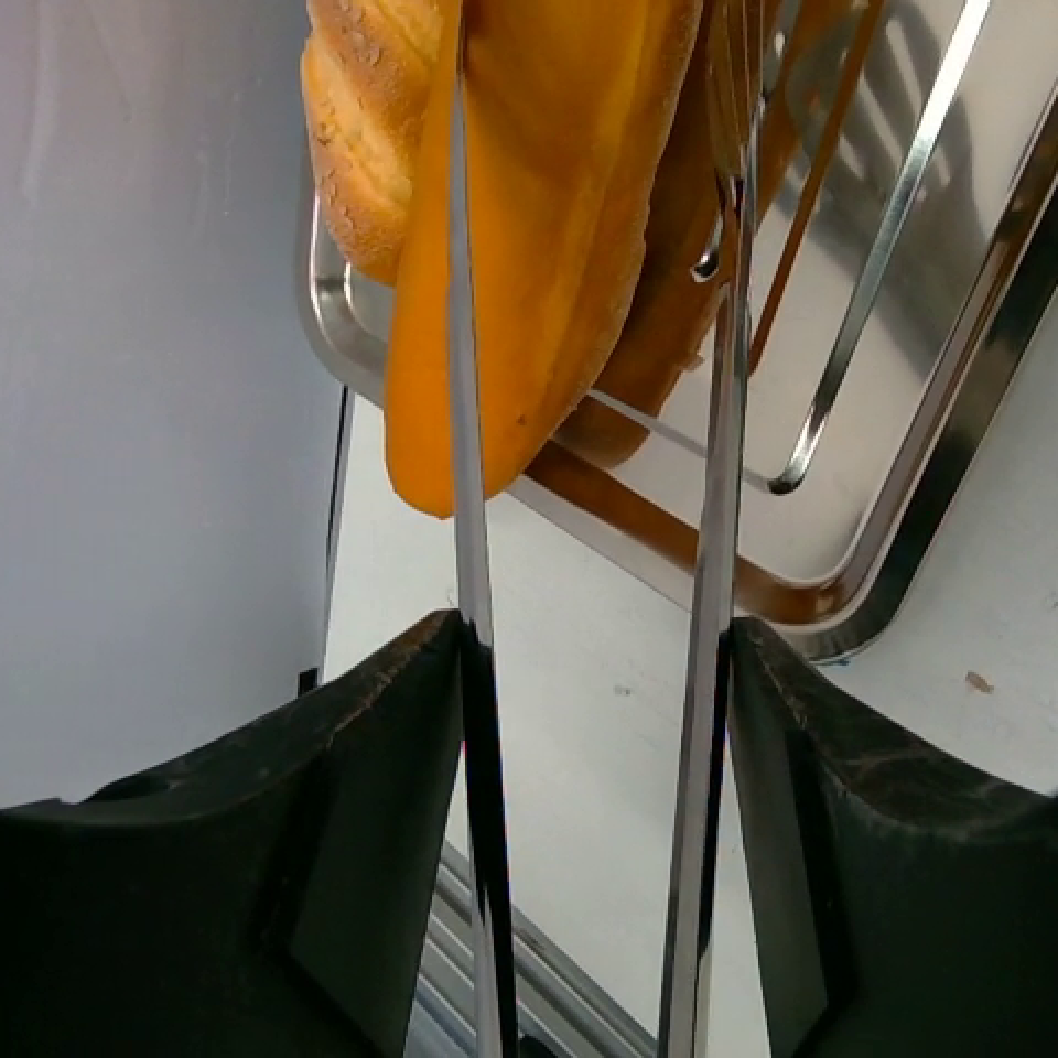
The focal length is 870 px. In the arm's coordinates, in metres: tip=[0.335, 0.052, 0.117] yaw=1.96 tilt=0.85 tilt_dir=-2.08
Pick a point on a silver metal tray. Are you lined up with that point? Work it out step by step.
Silver metal tray: pixel (948, 219)
Spot straight below the gripper: (836, 518)
Offset right in the image ~ 0.024 m
Offset up in the image ~ 0.074 m
Image right, in the arm's axes = (cos(yaw), sin(yaw)) = (cos(1.96), sin(1.96)) = (-0.379, 0.925)
Image up, in the arm's axes = (-sin(yaw), cos(yaw)) = (-0.925, -0.379)
Move = offset right * image right + offset up * image up = 0.024 * (-0.379, 0.925) + 0.074 * (-0.925, -0.379) = (-0.078, -0.006) m
New position = tip + move = (0.335, 0.052) + (-0.078, -0.006) = (0.257, 0.046) m
Length of the move = sqrt((-0.078)**2 + (-0.006)**2) = 0.078 m
Lined up (within 0.02 m)? 0.078 >= 0.02, so no
